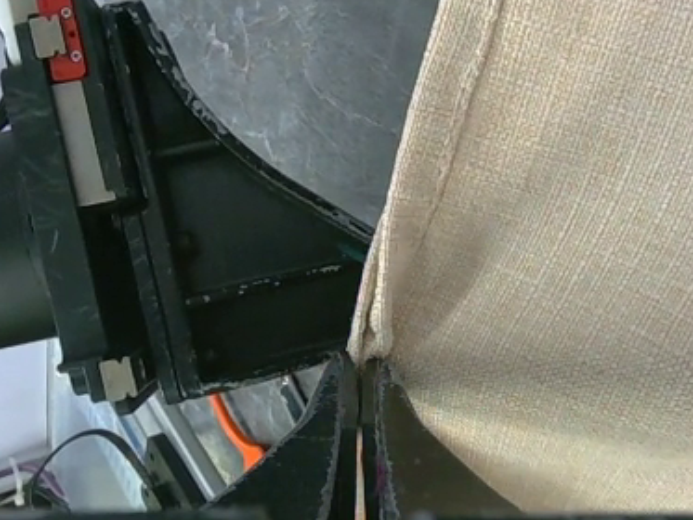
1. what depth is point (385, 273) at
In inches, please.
Roughly 5.6 in
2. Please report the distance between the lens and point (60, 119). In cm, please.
Roughly 16.9 cm
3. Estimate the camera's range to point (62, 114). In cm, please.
Roughly 16.9 cm
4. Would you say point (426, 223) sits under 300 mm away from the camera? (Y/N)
Y
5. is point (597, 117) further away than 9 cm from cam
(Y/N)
Y
